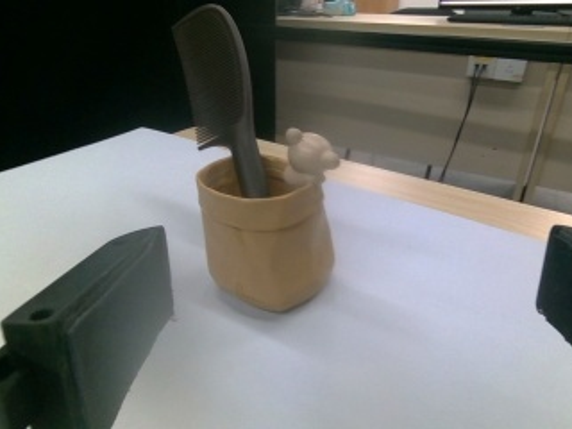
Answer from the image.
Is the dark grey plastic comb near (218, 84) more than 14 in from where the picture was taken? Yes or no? no
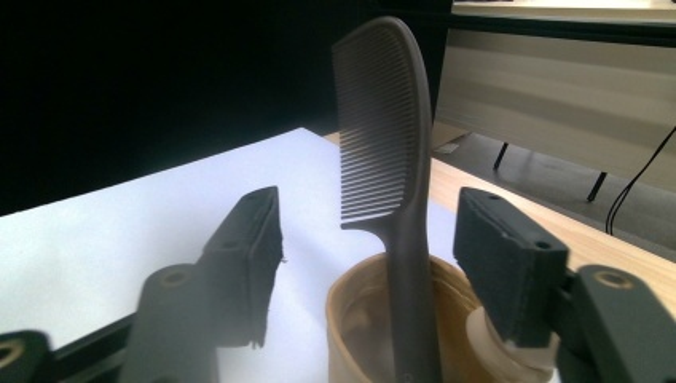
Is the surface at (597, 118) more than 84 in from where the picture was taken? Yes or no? no
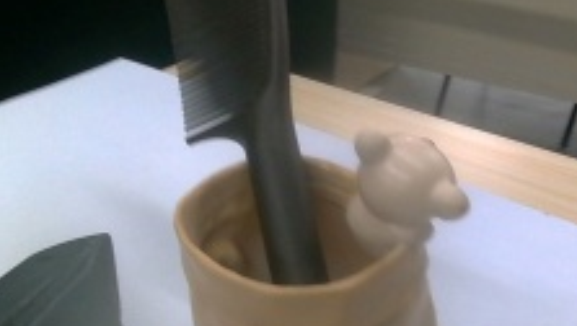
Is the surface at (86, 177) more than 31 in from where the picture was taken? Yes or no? no
